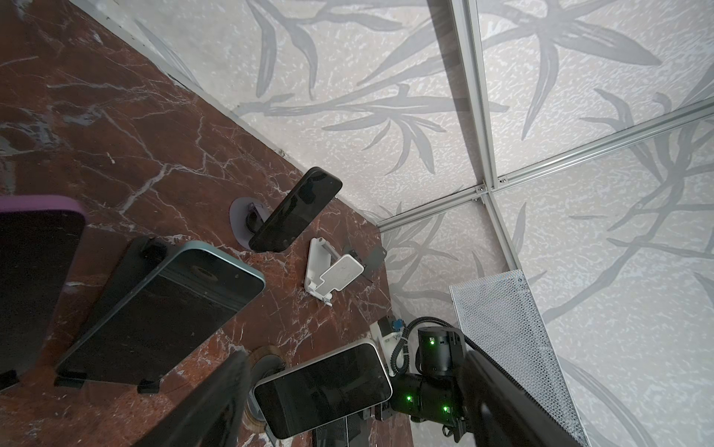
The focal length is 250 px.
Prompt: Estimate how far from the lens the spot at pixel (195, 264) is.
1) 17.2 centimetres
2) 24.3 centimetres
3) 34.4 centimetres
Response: 1) 17.2 centimetres

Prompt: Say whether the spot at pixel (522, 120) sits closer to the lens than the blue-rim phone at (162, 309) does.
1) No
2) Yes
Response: 1) No

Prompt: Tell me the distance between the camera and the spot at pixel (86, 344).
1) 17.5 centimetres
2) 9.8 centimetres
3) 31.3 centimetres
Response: 1) 17.5 centimetres

